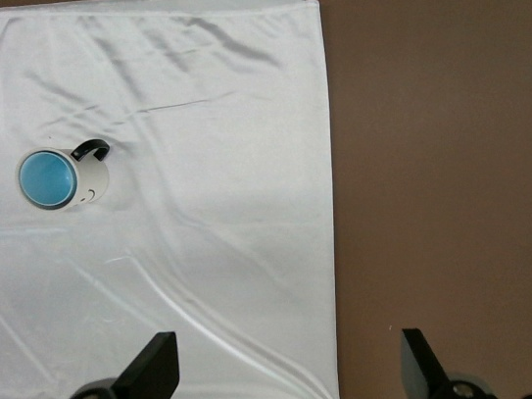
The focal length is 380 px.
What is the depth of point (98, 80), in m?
0.603
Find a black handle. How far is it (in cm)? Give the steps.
Pixel: (88, 146)
Opposite edges: (74, 149), (109, 149)
Size in the image = 109 - 74 = 35 px
True size ≈ 5.7 cm
Depth = focal length × true size / size in the image = 380 × 5.7 / 35 = 61.9 cm
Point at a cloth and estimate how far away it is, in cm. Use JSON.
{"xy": [206, 242], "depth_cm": 63.6}
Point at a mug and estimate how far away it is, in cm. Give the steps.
Pixel: (57, 178)
Opposite edges: (60, 149), (70, 205)
Size in the image = √((70 - 60)² + (205 - 149)²) = 57 px
True size ≈ 8.1 cm
Depth = focal length × true size / size in the image = 380 × 8.1 / 57 = 54.0 cm
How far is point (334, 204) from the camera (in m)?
0.621
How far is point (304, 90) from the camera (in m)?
0.595
